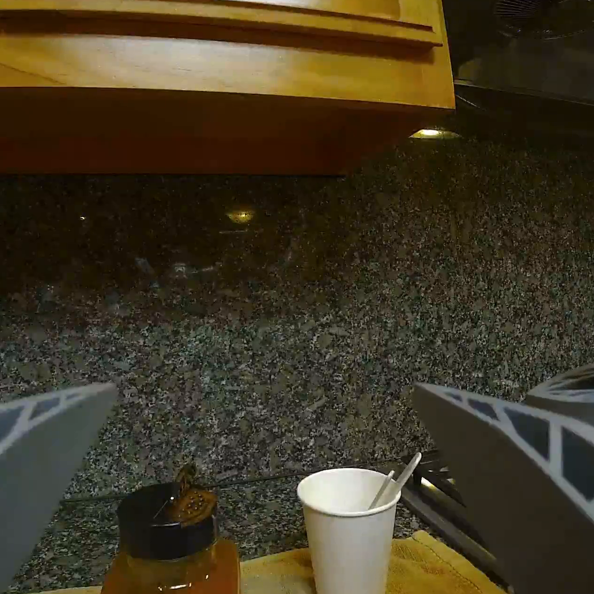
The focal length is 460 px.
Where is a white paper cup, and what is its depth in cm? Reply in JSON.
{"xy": [348, 542], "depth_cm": 34.2}
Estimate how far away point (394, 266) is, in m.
0.732
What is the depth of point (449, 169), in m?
0.766
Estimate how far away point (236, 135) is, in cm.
51.5
